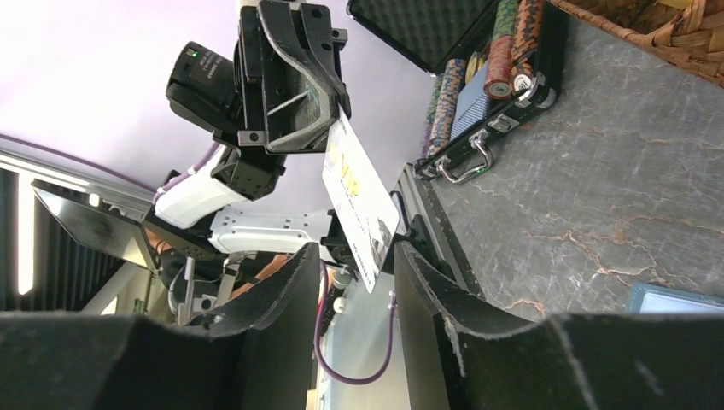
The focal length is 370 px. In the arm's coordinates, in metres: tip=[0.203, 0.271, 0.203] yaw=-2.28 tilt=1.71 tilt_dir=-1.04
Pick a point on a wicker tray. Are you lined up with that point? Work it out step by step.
Wicker tray: at (680, 34)
Going straight down, the gripper lands at: (708, 371)
Offset right in the image ≈ 0.130 m, after correcting for the viewing angle (in raw pixels, the point is left of the landing spot)
Offset up in the image ≈ 0.081 m
Image right, in the arm's axes = (cos(yaw), sin(yaw)) = (cos(-2.28), sin(-2.28)) = (-0.651, -0.759)
Image up, in the arm's axes = (-sin(yaw), cos(yaw)) = (0.759, -0.651)
Move = offset right * image right + offset up * image up = 0.130 * (-0.651, -0.759) + 0.081 * (0.759, -0.651) = (-0.023, -0.151) m
Goal = tip + move = (0.203, 0.271) + (-0.023, -0.151) = (0.180, 0.120) m
Length of the move = sqrt((-0.023)^2 + (-0.151)^2) = 0.153 m
Lined up (within 0.02 m)? 0.153 >= 0.02, so no
